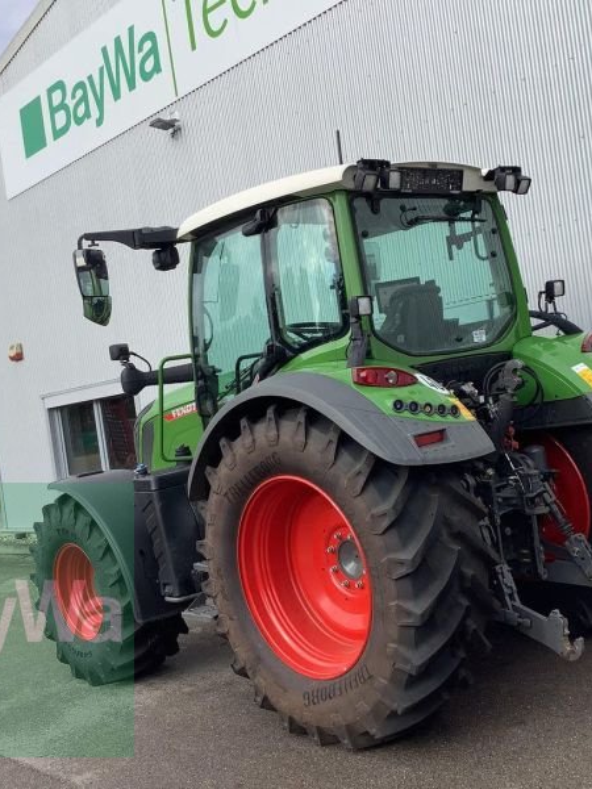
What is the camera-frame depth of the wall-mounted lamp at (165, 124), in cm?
1002.3
